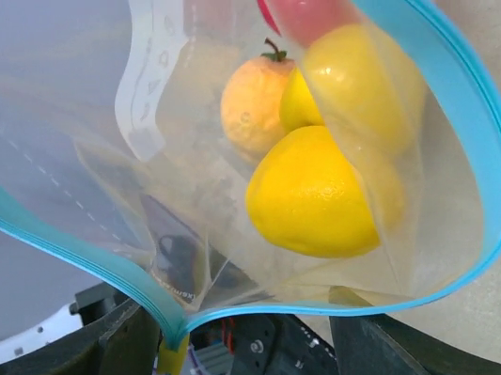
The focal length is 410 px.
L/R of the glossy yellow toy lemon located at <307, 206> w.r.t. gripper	right
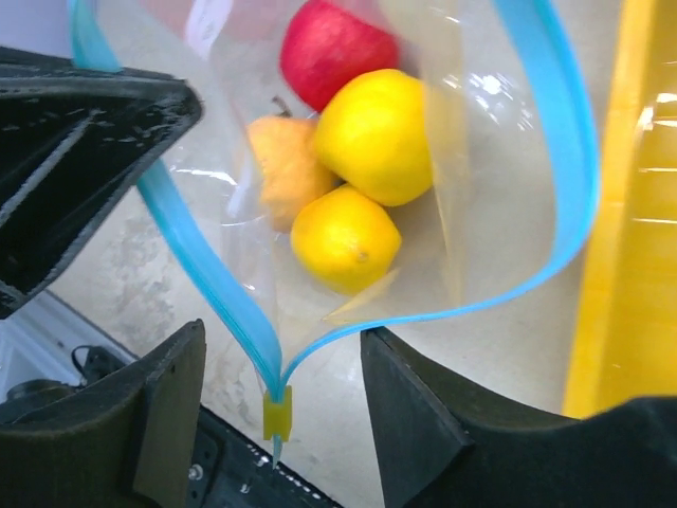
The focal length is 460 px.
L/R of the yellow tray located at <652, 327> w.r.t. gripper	right
